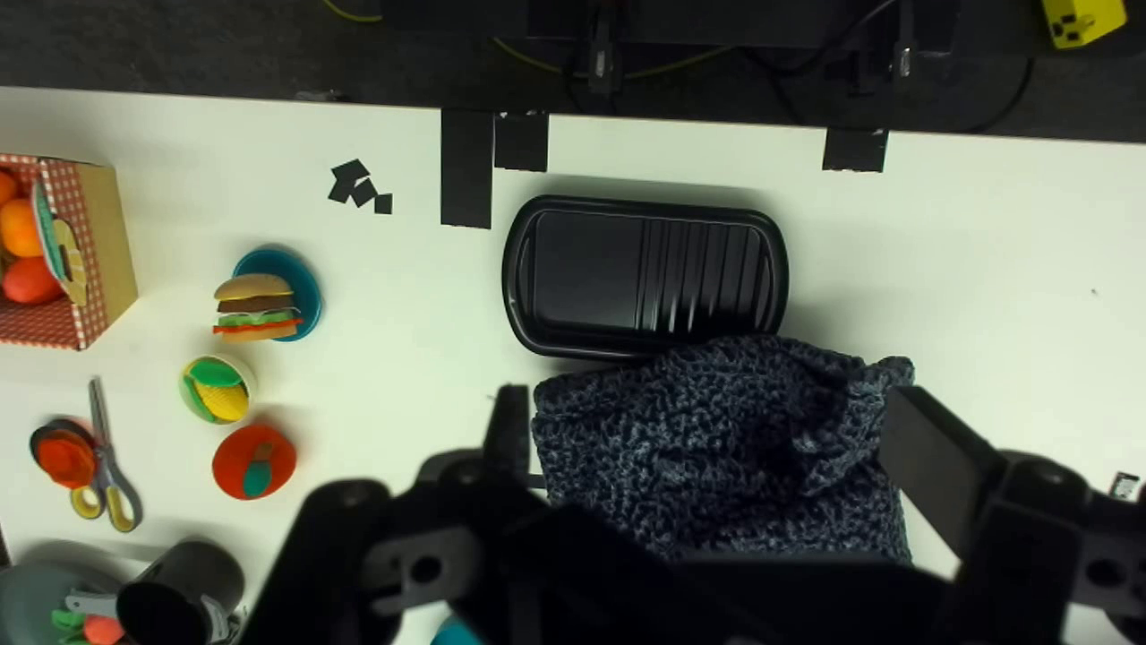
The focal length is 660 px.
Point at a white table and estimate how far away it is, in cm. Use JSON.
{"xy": [1012, 261], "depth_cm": 57.1}
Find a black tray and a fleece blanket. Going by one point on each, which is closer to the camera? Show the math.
Black tray: at (582, 269), depth: about 62.5 cm
Fleece blanket: at (725, 465), depth: about 54.9 cm
Comparison: 54.9 < 62.5
Answer: fleece blanket
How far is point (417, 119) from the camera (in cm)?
61.7
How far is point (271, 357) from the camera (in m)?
0.730
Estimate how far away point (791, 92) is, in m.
1.335
